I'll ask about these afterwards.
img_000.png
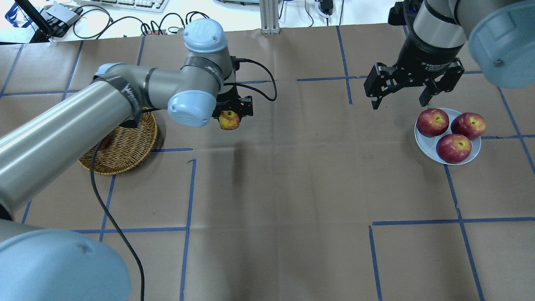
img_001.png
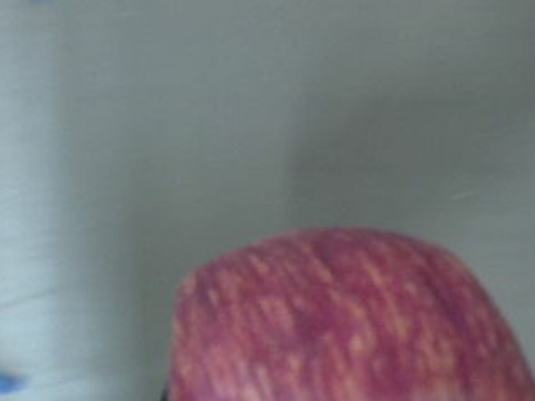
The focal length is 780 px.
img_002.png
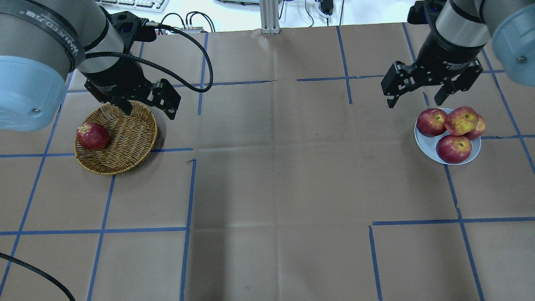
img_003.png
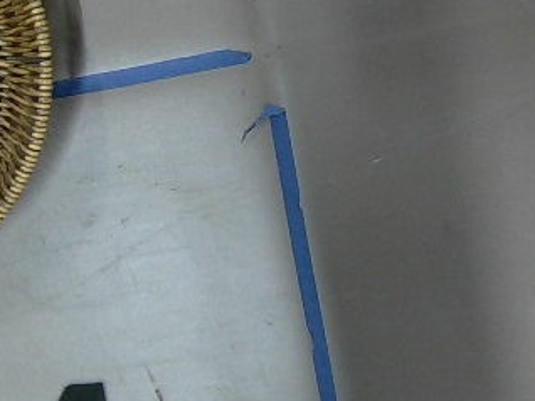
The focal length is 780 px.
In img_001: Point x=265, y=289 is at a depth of 12.5 cm.
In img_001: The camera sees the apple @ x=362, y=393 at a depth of 11.0 cm.
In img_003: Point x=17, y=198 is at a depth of 42.1 cm.
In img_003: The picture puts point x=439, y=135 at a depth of 44.7 cm.
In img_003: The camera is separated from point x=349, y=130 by 44.7 cm.
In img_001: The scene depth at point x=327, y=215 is 23.2 cm.
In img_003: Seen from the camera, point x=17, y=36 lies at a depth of 42.2 cm.
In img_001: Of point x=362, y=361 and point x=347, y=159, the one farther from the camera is point x=347, y=159.
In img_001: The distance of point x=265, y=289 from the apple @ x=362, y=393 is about 2.4 cm.
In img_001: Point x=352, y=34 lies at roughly 22.1 cm from the camera.
